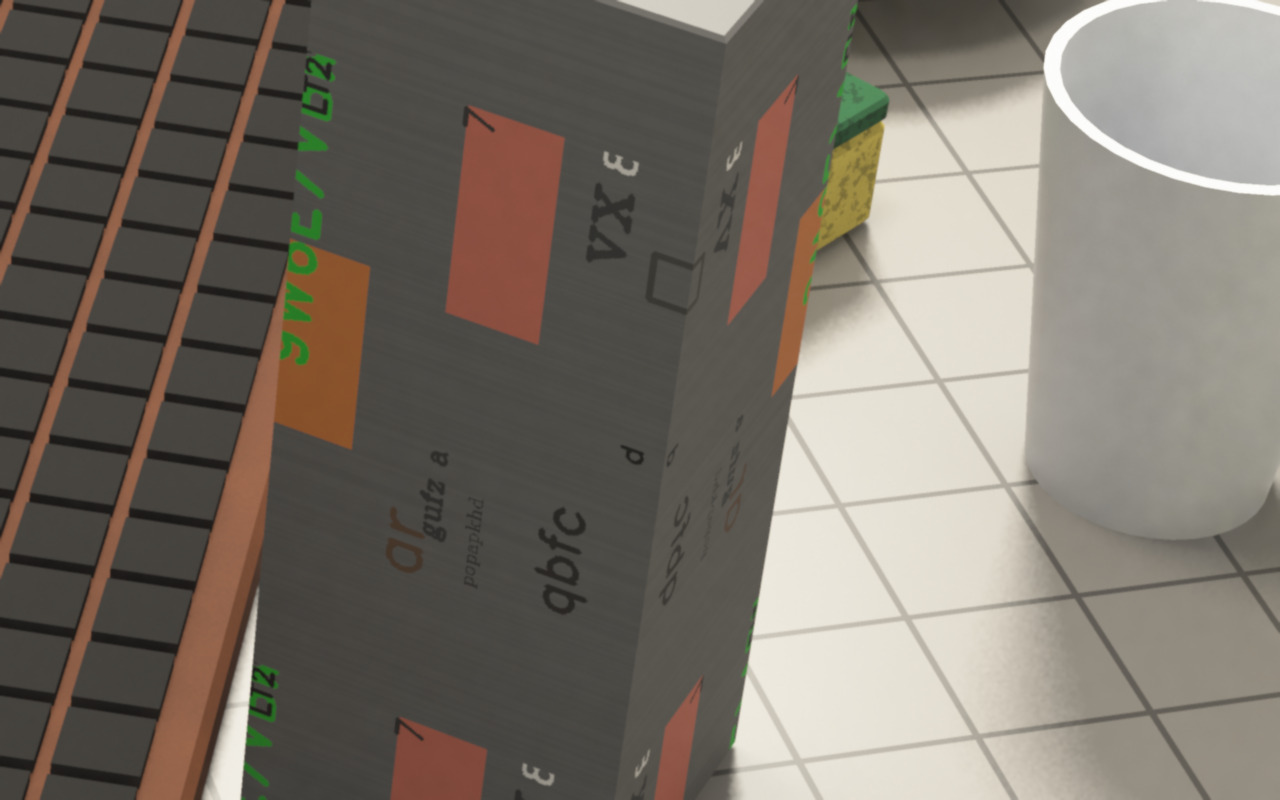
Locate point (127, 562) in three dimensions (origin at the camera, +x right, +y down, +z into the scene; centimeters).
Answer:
(-9.5, 3.0, 91.2)

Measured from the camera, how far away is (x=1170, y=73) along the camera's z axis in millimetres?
985

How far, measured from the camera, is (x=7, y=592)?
0.90 m

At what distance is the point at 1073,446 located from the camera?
0.98m

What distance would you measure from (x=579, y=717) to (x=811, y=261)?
89 millimetres

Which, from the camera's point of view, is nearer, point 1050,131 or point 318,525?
point 318,525

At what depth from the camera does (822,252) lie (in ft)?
3.46

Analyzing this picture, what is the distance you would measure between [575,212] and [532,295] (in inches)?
0.76

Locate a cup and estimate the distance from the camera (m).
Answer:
(1158, 267), 0.938 m

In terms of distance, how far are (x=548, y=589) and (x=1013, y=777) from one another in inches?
5.14

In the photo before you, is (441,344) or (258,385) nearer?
(441,344)

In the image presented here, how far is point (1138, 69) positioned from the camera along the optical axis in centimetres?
98.2

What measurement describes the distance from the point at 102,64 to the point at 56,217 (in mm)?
60

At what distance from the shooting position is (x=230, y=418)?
95.2 centimetres

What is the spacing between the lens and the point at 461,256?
31.42 inches

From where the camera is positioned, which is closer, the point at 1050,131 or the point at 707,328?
the point at 707,328

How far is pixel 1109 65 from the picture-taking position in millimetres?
977

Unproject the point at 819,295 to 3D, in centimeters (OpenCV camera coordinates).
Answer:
(3.8, -2.2, 104.0)
